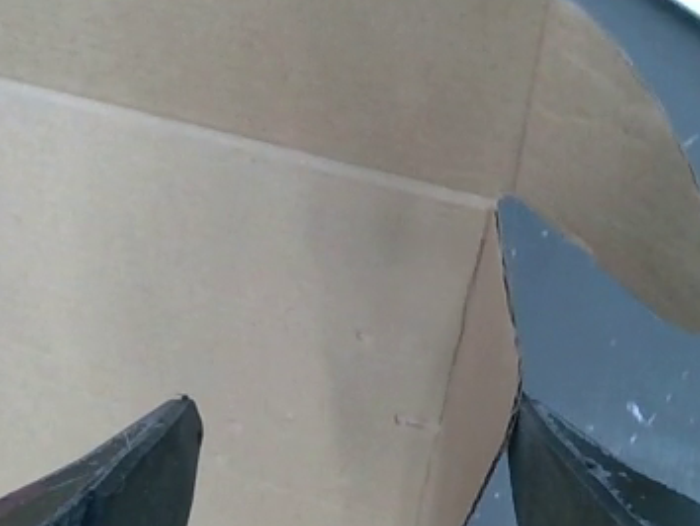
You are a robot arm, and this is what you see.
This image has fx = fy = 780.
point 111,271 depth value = 23 centimeters
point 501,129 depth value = 18 centimeters
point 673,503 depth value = 9 centimeters
